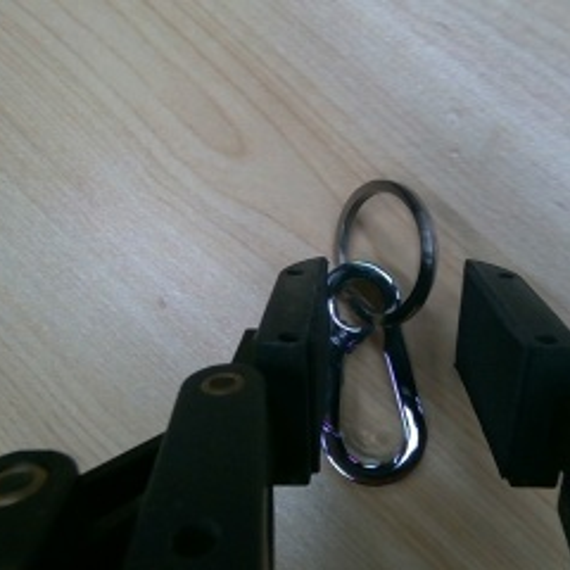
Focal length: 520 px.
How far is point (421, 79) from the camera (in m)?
0.118
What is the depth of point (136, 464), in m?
0.064
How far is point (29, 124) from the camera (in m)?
0.129
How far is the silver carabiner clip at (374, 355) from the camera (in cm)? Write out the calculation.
Real span ≈ 4.8 cm
Opposite edges: (374, 267), (374, 483)
Span in the image = 483 − 267 = 216 px
Depth = focal length × real span ÷ span in the image = 520 × 4.8 ÷ 216 = 11.6 cm
